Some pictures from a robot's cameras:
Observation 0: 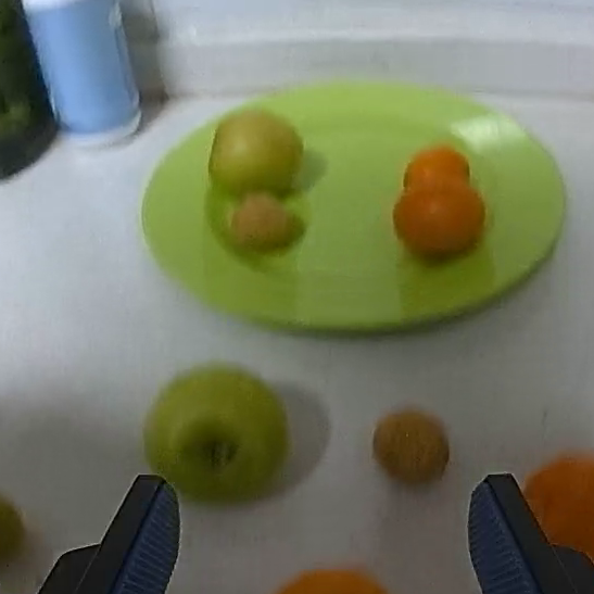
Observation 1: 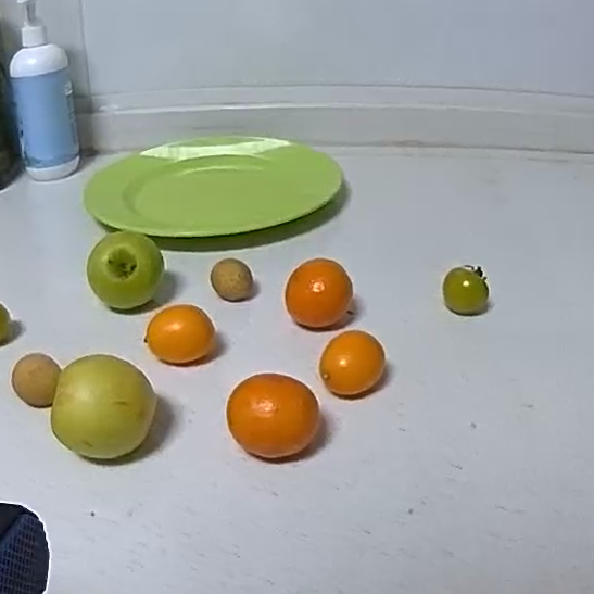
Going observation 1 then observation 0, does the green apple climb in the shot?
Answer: No
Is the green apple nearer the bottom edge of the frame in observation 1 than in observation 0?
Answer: No
